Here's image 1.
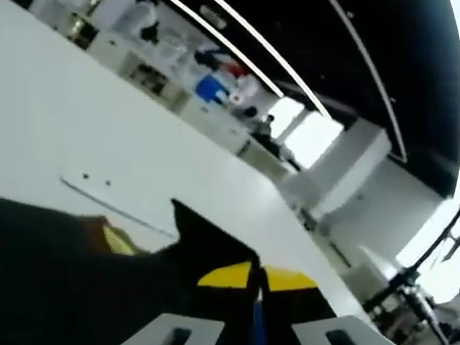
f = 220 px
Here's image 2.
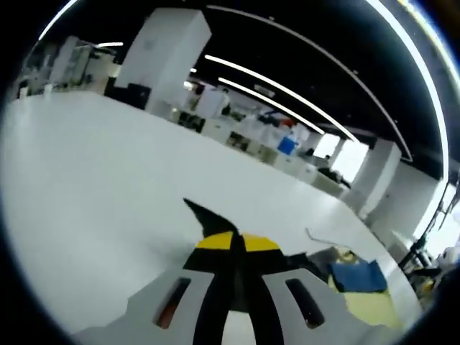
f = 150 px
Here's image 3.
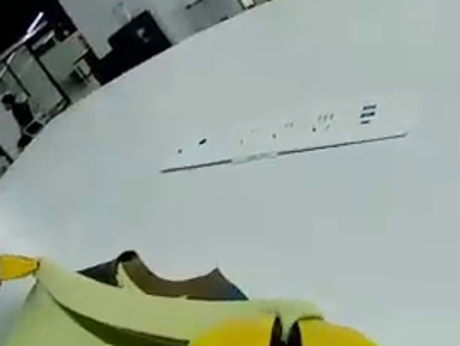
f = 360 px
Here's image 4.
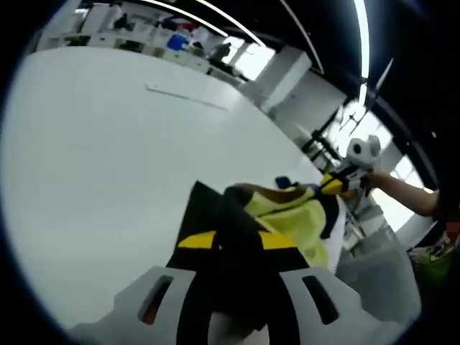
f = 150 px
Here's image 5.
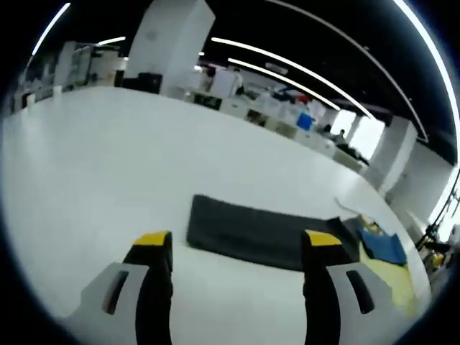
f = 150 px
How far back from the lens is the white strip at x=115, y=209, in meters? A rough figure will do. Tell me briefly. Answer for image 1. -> That's 0.2 metres.
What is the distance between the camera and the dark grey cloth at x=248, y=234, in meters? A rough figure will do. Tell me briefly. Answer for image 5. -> That's 0.2 metres.
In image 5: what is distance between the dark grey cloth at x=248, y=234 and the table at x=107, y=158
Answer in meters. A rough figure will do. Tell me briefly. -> roughly 0.3 metres
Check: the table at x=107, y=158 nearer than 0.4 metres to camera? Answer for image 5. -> yep
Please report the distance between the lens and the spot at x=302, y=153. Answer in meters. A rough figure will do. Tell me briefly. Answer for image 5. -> That's 0.7 metres.
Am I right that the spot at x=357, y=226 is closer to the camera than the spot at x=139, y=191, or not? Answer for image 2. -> nope
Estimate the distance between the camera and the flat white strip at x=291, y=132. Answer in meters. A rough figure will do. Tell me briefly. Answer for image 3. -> 0.3 metres or so.
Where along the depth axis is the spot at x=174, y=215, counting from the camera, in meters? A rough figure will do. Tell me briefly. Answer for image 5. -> About 0.2 metres from the camera.
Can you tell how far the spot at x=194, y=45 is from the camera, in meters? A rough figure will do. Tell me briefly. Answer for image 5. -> Estimated at 2.1 metres.
